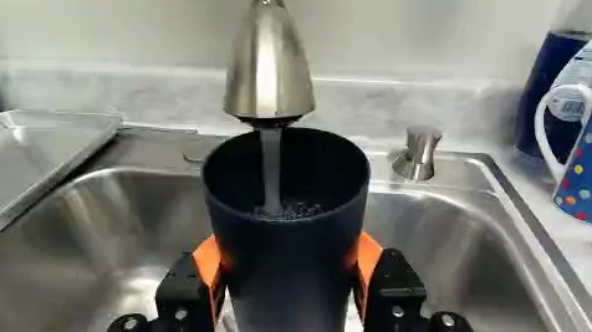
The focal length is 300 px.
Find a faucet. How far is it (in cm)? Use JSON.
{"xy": [414, 163], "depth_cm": 38.6}
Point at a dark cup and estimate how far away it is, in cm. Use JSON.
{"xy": [287, 266], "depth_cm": 12.1}
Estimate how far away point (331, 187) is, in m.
0.168
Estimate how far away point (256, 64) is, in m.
0.156
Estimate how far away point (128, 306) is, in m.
0.462
